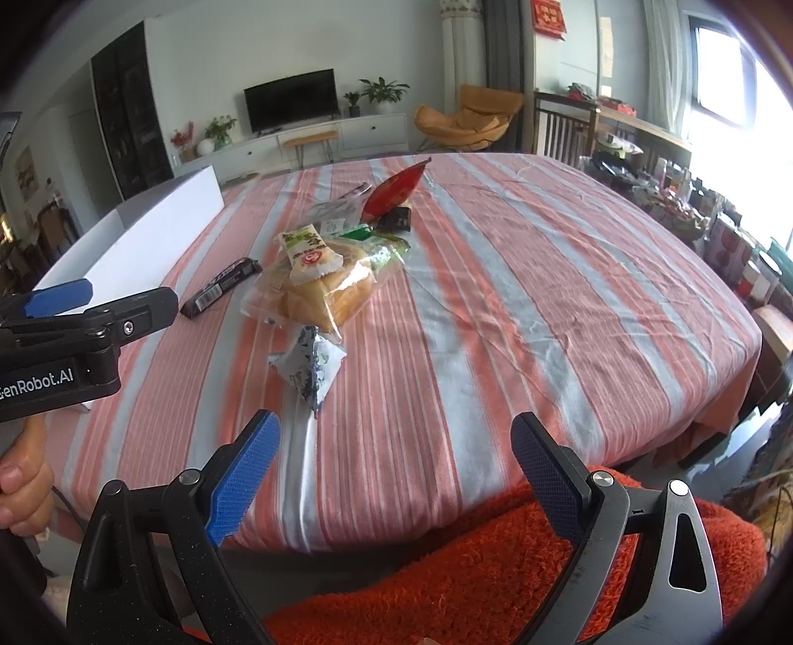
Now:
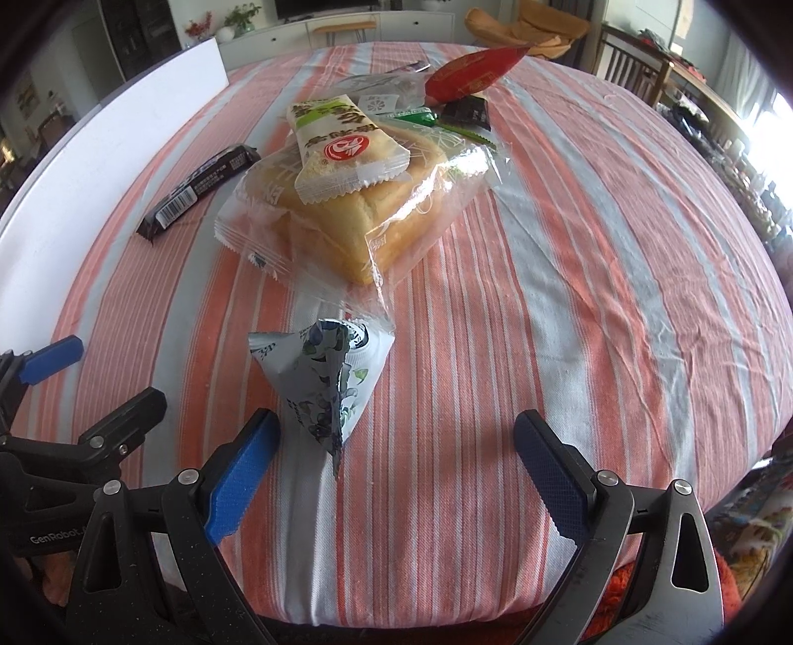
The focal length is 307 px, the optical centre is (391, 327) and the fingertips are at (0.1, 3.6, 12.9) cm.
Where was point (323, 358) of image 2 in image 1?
[306, 344]
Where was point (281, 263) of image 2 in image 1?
[283, 320]
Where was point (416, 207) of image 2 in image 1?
[352, 285]
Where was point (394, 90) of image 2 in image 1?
[342, 214]
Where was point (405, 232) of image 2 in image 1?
[349, 300]
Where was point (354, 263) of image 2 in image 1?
[322, 317]
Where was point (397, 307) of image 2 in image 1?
[347, 339]
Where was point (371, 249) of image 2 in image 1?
[328, 305]
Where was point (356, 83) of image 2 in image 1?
[319, 210]
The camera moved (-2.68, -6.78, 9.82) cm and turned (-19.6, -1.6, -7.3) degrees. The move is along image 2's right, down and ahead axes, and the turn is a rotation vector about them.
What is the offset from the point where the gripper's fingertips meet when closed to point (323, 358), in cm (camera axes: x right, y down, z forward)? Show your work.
Same point in image 1: (306, 344)
Lens distortion: small
With the camera's turn undone = (306, 344) rotated by (19.6, 1.6, 7.3) degrees = (317, 226)
Disparity in y = 226 - 358 = -132 px
Pixels from centre = 226 - 327 = -101 px
Depth = (focal length * move down - pixels from centre * move ahead) / disparity = (307 * (-6.78) - (-101) * 9.82) / (-132) = (-2081.46 - (-991.82)) / (-132) = -1089.64 / (-132) = 8.3 cm
Right of the camera = (x - centre x) * depth / focal length = (323 - 391) * 8.3 / 307 = -1.8 cm
Down from the camera = (y - centre y) * depth / focal length = (358 - 327) * 8.3 / 307 = 0.8 cm
Offset = (right, down, depth) - fingertips = (-1.8, 0.8, 8.3) - (0.1, 3.6, 12.9) = (-1.9, -2.8, -4.6) cm
Between the fingers? no
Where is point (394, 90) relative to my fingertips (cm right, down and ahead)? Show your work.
Same point in image 1: (342, 214)
Lens distortion: too large to triangulate
Depth ~ 18.5 cm
Right of the camera ~ 0.2 cm
Down from the camera ~ -18.4 cm
Offset = (right, down, depth) - fingertips = (0.2, -18.4, 18.5) - (0.1, 3.6, 12.9) = (0.1, -22.0, 5.6) cm
Between the fingers? no
